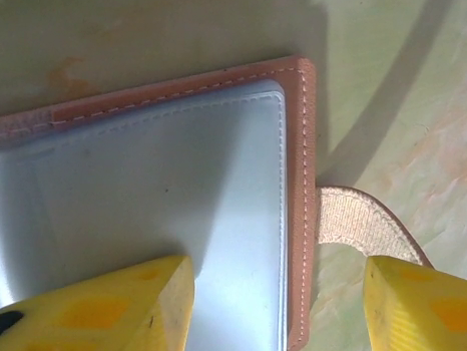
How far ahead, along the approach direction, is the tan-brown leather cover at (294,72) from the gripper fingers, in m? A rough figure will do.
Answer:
Approximately 0.02 m.
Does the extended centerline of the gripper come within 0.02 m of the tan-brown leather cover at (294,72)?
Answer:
No.
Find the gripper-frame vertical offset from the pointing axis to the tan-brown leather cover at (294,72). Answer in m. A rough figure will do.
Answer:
Up 0.04 m.
